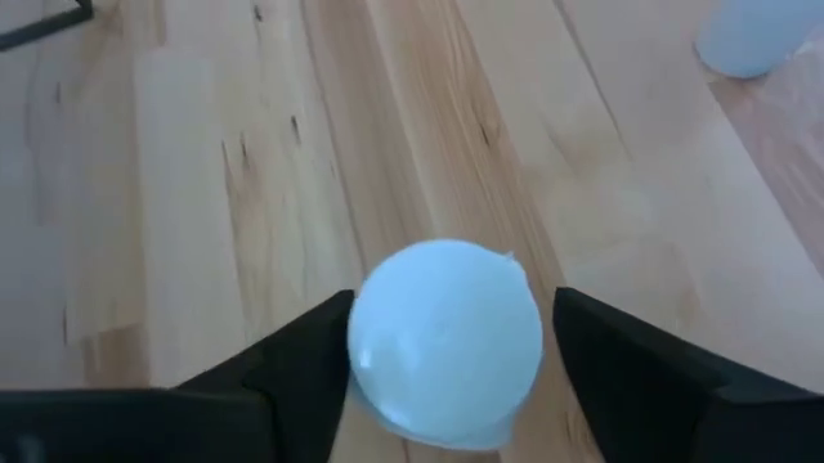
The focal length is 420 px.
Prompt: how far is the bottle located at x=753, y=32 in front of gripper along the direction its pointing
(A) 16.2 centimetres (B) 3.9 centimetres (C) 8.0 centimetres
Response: C

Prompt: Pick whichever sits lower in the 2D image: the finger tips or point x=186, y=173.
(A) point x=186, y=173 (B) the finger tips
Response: B

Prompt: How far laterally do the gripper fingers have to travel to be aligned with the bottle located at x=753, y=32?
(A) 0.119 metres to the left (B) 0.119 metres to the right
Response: B

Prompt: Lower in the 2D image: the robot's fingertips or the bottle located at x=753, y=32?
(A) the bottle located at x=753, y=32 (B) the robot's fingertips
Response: B

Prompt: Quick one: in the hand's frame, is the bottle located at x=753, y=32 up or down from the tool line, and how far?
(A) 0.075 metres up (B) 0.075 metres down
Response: A

